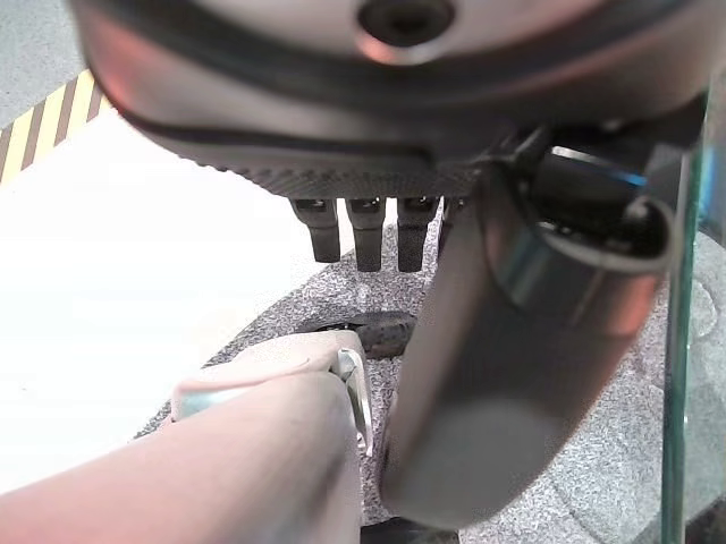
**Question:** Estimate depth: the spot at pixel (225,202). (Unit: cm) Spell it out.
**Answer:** Fifty-one centimetres.

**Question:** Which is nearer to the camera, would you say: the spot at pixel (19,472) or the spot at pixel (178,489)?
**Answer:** The spot at pixel (178,489).

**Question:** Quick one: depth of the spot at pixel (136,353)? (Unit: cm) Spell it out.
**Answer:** Forty-seven centimetres.

